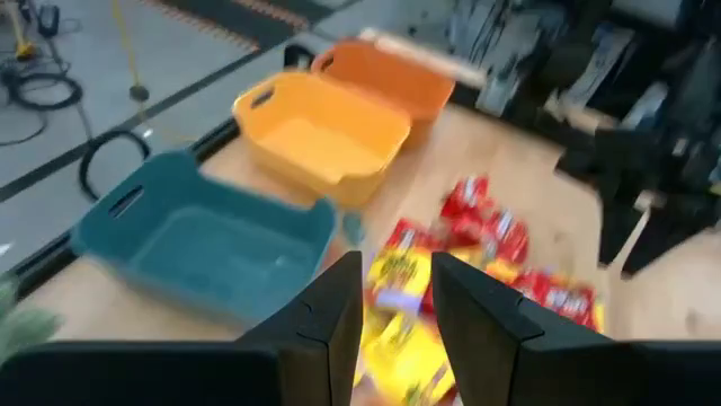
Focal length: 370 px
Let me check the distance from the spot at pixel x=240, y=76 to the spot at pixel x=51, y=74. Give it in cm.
96
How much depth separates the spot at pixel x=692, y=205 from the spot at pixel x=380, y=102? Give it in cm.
21
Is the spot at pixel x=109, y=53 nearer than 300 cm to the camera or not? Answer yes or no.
yes
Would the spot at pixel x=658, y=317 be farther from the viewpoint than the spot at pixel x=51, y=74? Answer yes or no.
no
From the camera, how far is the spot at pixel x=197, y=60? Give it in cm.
226
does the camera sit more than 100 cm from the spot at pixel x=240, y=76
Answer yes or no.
yes
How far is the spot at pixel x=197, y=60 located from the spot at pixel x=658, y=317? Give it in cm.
252
